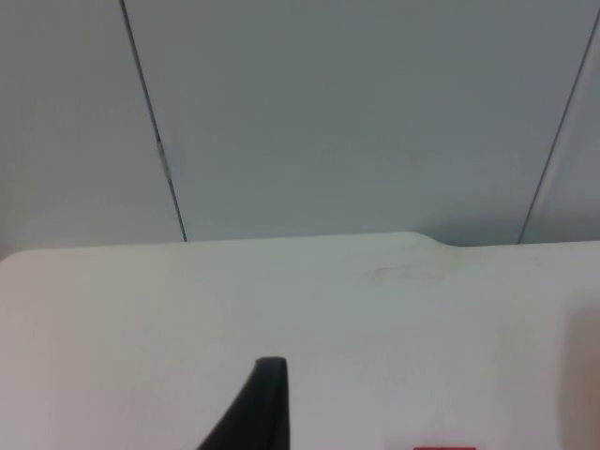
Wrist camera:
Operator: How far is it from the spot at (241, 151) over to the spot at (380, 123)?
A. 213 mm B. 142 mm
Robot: B
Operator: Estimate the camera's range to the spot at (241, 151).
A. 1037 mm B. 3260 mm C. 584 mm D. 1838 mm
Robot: C
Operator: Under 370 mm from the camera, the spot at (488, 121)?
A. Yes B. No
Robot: B
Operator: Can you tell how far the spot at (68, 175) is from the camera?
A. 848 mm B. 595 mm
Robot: B
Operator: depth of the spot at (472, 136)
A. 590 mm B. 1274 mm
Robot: A
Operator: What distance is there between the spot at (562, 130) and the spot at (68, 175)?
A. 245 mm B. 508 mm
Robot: B
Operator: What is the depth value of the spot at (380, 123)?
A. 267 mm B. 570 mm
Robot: B
